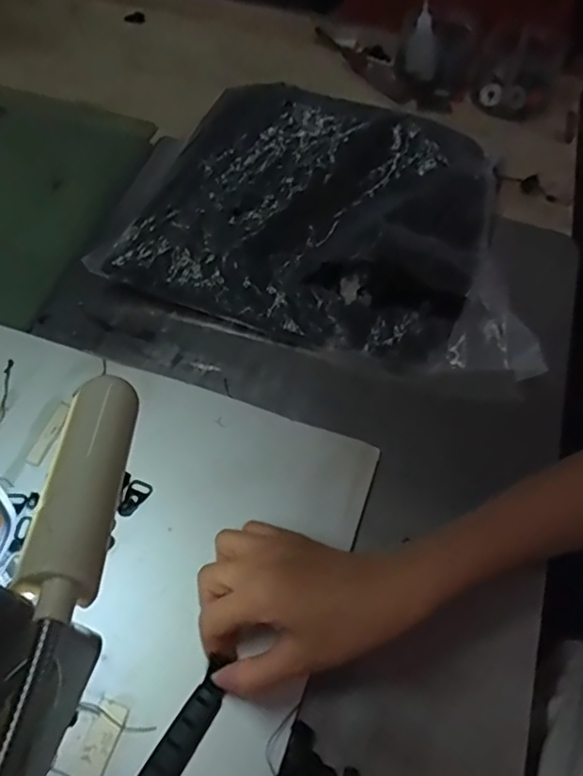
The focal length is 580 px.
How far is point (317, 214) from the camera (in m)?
0.476
